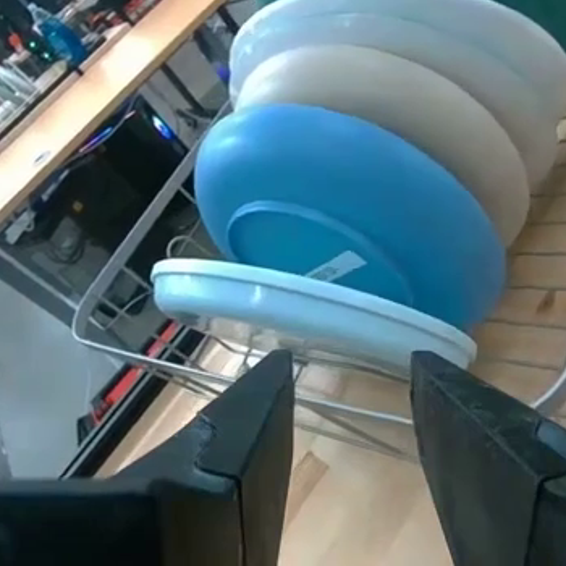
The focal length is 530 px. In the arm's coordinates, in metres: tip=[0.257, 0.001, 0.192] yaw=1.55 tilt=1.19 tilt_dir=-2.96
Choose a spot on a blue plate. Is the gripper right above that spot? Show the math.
Blue plate: at (330, 204)
Spot straight below the gripper: below the image
Gap right in the image ≈ -0.026 m
Gap up in the image ≈ 0.136 m
Image right, in the arm's axes = (cos(yaw), sin(yaw)) = (cos(1.55), sin(1.55)) = (0.021, 1.000)
Image up, in the arm's axes = (-sin(yaw), cos(yaw)) = (-1.000, 0.021)
Move = gap right * image right + gap up * image up = -0.026 * (0.021, 1.000) + 0.136 * (-1.000, 0.021) = (-0.137, -0.023) m
New position = tip + move = (0.257, 0.001) + (-0.137, -0.023) = (0.120, -0.022) m
Distance to move = sqrt((-0.137)^2 + (-0.023)^2) = 0.139 m
Lined up (within 0.02 m)? 0.139 >= 0.02, so no
